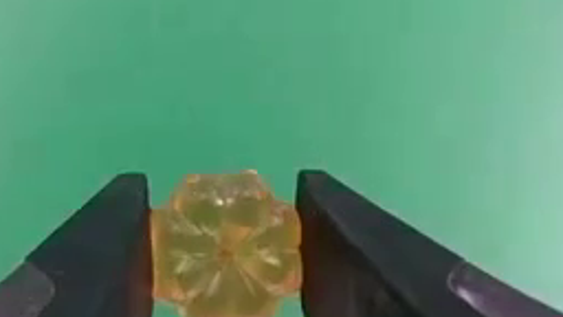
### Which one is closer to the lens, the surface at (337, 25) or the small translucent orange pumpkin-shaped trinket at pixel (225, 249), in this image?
The small translucent orange pumpkin-shaped trinket at pixel (225, 249)

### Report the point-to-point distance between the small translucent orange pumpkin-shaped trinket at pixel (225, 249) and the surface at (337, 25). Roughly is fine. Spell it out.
Nine centimetres

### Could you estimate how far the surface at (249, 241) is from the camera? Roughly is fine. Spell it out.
Ten centimetres

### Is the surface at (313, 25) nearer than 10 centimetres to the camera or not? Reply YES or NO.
NO

